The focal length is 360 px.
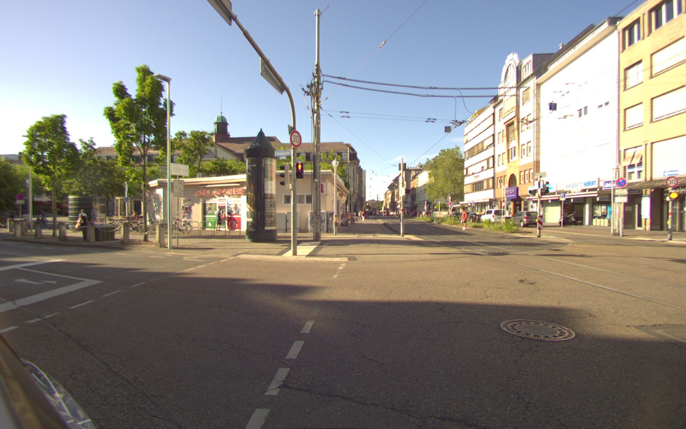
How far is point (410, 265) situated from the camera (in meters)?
9.13

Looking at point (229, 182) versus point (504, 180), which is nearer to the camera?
point (229, 182)

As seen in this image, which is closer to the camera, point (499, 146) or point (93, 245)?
point (93, 245)

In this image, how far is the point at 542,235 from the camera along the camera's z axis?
19667mm

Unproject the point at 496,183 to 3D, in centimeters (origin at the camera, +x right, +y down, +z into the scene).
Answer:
(2450, -453, 5495)

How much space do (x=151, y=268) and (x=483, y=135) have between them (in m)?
60.4

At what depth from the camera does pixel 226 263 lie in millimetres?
10347

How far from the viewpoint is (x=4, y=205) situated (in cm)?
3664

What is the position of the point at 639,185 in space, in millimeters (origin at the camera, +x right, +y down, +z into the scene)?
(22352, -1986, 26425)

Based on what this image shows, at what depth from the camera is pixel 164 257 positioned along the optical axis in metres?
11.8

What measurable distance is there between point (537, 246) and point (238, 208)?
20026 mm

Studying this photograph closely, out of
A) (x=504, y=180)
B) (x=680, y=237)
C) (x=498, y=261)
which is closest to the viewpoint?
(x=498, y=261)

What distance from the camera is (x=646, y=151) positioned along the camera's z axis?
26.0 metres

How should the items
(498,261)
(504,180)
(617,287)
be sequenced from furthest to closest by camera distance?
1. (504,180)
2. (498,261)
3. (617,287)

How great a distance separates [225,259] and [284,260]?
1.98 meters

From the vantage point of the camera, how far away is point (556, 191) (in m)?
33.4

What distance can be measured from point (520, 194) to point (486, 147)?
14.5m

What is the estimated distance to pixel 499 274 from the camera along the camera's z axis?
7.61 m

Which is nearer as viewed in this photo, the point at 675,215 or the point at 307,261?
the point at 307,261

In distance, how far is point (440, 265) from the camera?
29.6 ft

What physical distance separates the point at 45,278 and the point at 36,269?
174cm

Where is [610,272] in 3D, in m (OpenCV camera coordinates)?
(5.85, 1.23, 7.63)

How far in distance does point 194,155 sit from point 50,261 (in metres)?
29.4
